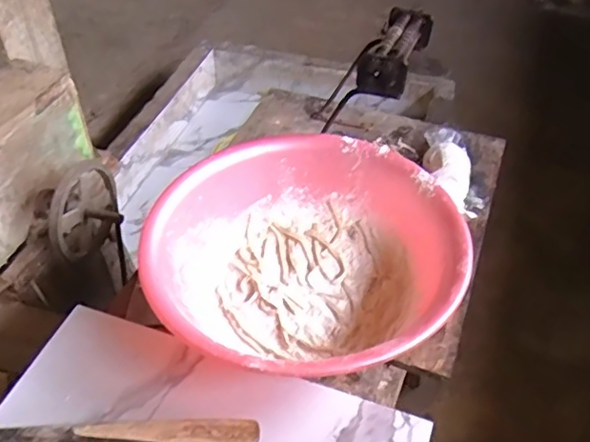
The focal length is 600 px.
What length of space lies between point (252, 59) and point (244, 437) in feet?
7.168

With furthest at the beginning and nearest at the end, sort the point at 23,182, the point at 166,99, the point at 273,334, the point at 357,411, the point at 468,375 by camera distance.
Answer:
the point at 166,99
the point at 468,375
the point at 23,182
the point at 273,334
the point at 357,411

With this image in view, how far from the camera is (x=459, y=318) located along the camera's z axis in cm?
81.3

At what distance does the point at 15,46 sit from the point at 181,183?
1.321 m

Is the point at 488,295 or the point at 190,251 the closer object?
the point at 190,251

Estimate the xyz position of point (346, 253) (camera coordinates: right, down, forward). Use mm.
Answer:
(77, 49, 894)

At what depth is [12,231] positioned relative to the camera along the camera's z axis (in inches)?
43.26

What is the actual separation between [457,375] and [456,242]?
43.88 inches

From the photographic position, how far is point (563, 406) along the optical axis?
1.816 m

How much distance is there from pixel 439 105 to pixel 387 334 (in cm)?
167.9

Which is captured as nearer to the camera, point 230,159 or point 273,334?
point 273,334

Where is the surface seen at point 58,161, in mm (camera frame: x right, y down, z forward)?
(-469, -118, 1184)

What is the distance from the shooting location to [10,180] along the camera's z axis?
1.075m

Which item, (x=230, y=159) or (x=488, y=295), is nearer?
(x=230, y=159)

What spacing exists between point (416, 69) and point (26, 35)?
1490 mm

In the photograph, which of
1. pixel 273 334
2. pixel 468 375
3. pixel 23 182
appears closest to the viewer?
pixel 273 334

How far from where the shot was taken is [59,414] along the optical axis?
0.712 metres

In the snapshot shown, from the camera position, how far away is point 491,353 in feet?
5.881

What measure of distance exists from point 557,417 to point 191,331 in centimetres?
154.7

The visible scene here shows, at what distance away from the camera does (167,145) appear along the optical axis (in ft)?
7.498

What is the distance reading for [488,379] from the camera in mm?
1794

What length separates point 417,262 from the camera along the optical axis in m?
0.843

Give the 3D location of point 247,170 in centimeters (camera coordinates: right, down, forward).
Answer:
(-7.4, -7.7, 92.1)
